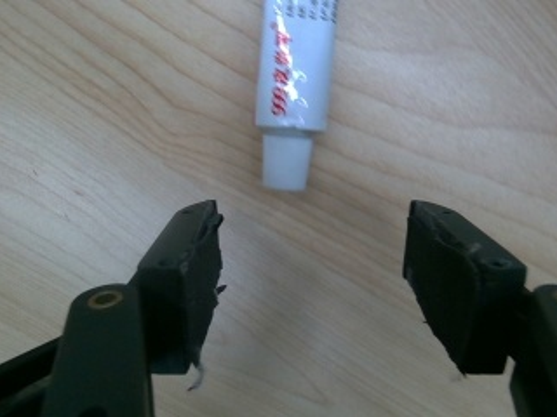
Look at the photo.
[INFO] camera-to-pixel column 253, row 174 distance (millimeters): 128
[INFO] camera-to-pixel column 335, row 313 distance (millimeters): 141
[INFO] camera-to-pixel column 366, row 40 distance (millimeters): 115
